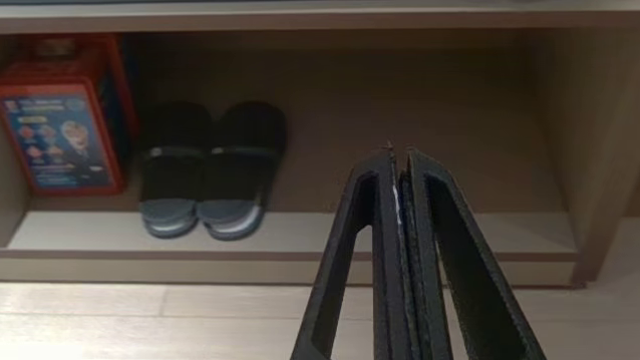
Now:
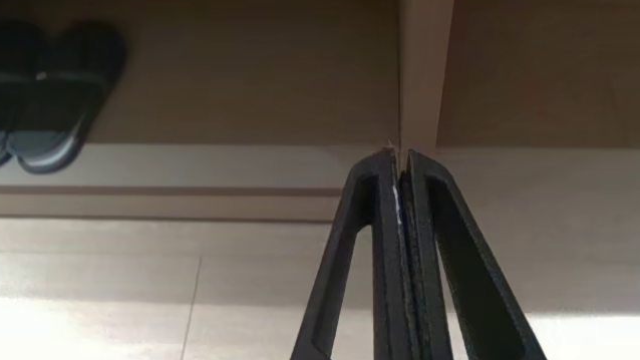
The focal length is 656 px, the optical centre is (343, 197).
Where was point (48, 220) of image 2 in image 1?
[225, 286]
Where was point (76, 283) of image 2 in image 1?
[264, 346]
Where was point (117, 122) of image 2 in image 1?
[292, 193]
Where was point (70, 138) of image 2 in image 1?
[255, 207]
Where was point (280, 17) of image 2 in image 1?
[426, 99]
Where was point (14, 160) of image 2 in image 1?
[201, 228]
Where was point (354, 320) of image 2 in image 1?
out of view
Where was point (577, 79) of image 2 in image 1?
out of view
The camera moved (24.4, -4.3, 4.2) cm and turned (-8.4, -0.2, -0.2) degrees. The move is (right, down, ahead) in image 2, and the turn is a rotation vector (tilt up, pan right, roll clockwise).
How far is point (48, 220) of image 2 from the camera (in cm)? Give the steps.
Match in image 1: (225, 286)
Lens distortion: small
Corrected for the turn = (225, 286) rotated by (8.4, 0.2, 0.2) degrees = (228, 189)
Disparity in x = 228 - 48 = 180 px
Pixels from centre = 228 - 343 = -115 px
Depth = (focal length * move right - pixels from centre * move ahead) / disparity = (656 * 24.4 - (-115) * 4.2) / 180 = (16006.4 - (-483)) / 180 = 16489.4 / 180 = 91.6 cm
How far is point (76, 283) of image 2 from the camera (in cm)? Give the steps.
Match in image 1: (264, 346)
Lens distortion: small
Corrected for the turn = (264, 346) rotated by (8.4, 0.2, 0.2) degrees = (268, 247)
Disparity in x = 268 - 76 = 192 px
Pixels from centre = 268 - 343 = -75 px
Depth = (focal length * move right - pixels from centre * move ahead) / disparity = (656 * 24.4 - (-75) * 4.2) / 192 = (16006.4 - (-315)) / 192 = 16321.4 / 192 = 85.0 cm
